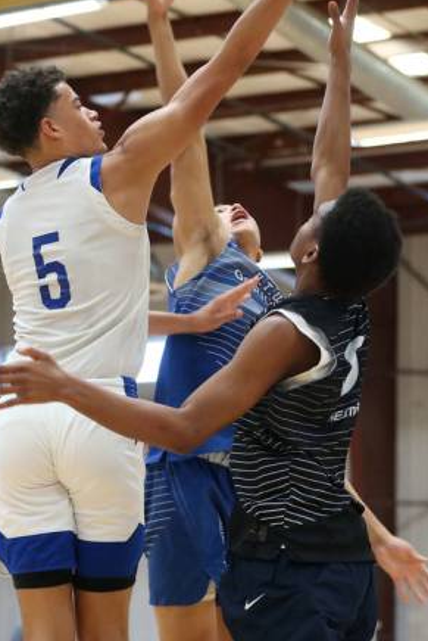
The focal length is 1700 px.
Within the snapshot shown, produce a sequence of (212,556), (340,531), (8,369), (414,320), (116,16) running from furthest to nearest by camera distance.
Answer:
(414,320), (116,16), (212,556), (340,531), (8,369)

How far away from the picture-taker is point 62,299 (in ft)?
15.9

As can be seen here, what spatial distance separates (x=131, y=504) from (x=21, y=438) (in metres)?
0.37

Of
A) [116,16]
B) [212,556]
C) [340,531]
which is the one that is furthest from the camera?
[116,16]

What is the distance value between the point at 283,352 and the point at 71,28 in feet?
48.8

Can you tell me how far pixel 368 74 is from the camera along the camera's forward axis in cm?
1627

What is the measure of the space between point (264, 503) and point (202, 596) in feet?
3.65

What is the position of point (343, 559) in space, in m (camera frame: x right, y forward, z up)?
(0.33, 4.39, -0.61)

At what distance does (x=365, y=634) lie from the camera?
4.53 m

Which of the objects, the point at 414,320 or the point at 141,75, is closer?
the point at 141,75

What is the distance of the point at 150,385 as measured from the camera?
23075mm

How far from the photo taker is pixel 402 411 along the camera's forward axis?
79.2ft

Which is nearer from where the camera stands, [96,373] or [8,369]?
[8,369]

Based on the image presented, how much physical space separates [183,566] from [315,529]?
1121 millimetres

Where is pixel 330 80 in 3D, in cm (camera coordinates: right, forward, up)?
(37, 542, 77)

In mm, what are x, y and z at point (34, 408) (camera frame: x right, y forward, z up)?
(-510, 4835, -251)

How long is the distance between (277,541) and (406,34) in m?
14.9

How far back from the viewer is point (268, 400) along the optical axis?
433 centimetres

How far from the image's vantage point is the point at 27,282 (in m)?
4.93

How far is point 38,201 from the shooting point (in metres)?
4.94

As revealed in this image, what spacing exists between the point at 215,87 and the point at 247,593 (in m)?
1.43

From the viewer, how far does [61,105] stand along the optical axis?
5096 mm

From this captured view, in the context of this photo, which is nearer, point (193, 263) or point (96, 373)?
point (96, 373)
